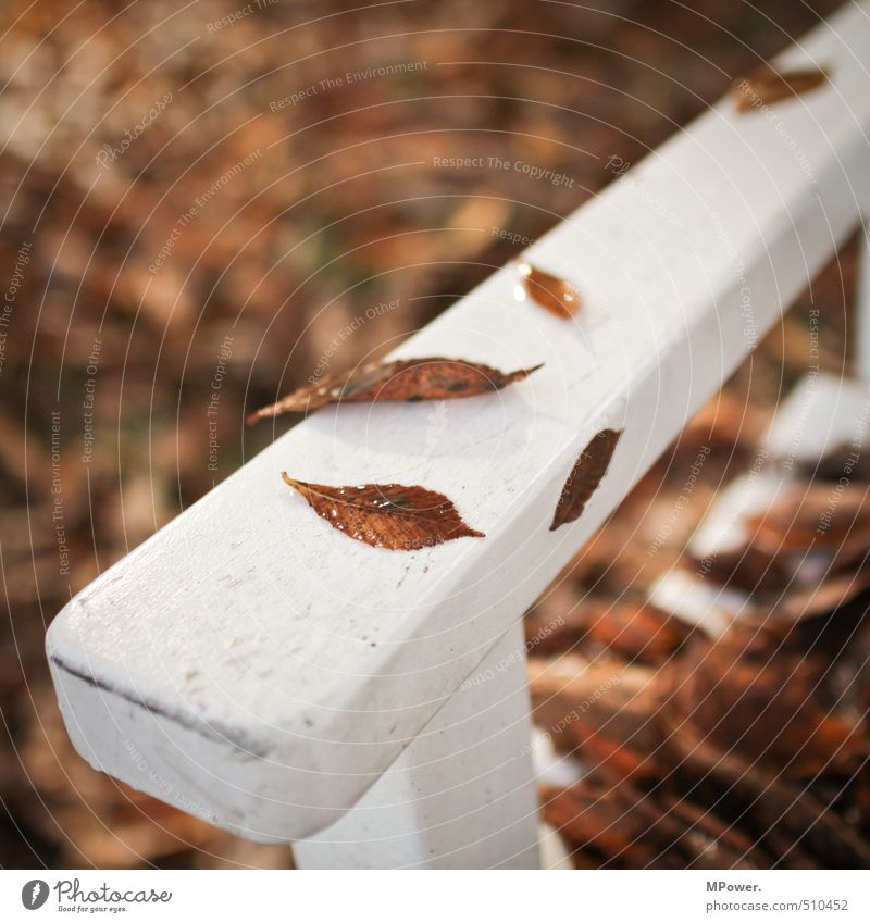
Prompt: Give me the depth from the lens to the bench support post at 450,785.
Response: 363mm.

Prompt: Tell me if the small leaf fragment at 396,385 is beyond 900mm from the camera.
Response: No.

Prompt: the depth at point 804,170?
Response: 448mm.

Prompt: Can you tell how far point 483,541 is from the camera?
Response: 318mm.

